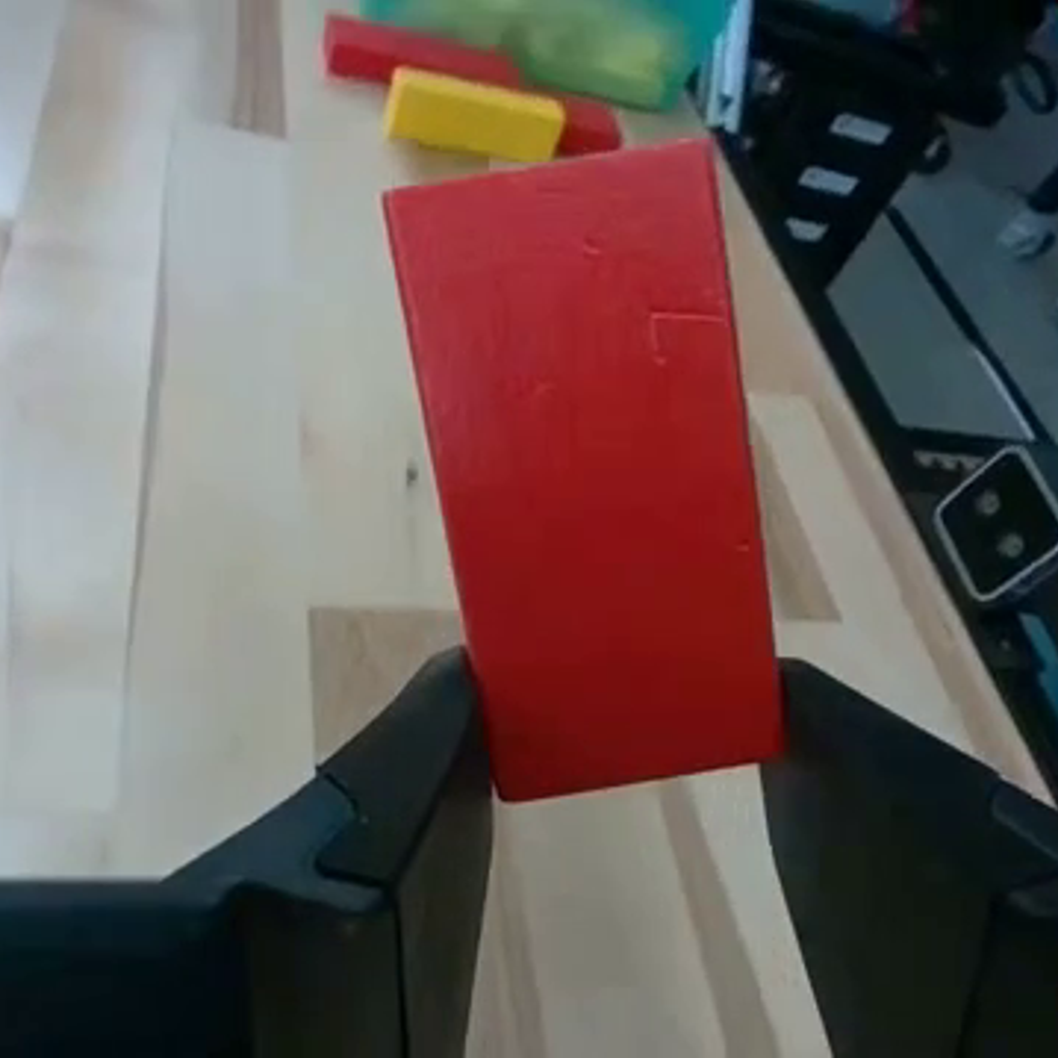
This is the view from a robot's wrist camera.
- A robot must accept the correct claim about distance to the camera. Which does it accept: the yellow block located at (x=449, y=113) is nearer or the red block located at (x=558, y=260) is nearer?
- The red block is nearer
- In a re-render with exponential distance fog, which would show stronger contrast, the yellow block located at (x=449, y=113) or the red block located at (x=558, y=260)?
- The red block
